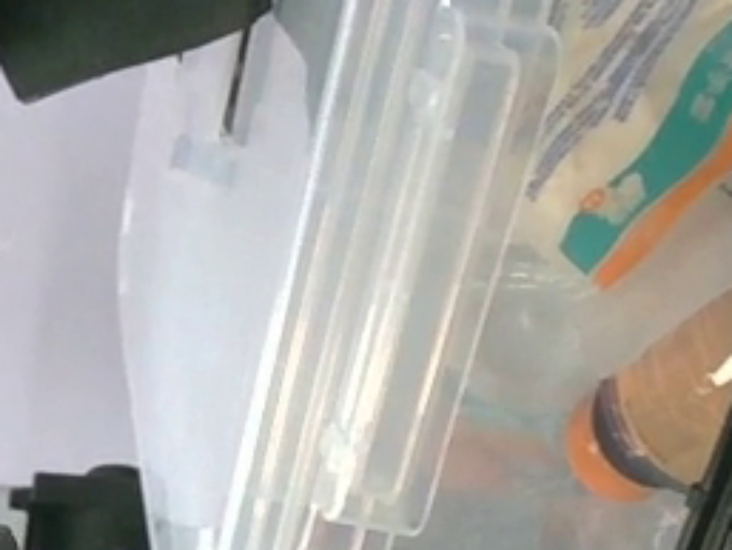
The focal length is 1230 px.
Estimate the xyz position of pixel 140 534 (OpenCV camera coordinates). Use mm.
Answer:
(-97, 113, 525)

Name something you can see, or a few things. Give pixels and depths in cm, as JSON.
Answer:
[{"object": "orange-capped bottle", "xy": [662, 400], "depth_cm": 21.3}]

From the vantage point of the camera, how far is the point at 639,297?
0.694ft

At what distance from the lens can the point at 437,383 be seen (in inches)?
6.42

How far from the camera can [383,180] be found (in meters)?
0.162

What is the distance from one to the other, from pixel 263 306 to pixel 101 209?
67.7 centimetres

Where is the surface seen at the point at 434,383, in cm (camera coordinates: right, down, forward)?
(0.9, 1.5, 16.3)

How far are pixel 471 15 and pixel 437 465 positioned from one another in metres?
0.059

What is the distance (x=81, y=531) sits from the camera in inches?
20.48

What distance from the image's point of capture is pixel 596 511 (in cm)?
21.0

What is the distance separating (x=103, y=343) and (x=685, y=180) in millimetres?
692

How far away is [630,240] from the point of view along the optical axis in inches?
8.28

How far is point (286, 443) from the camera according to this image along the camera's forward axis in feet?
0.570

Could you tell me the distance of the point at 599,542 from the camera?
20.8cm

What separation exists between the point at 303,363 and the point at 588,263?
0.063 meters
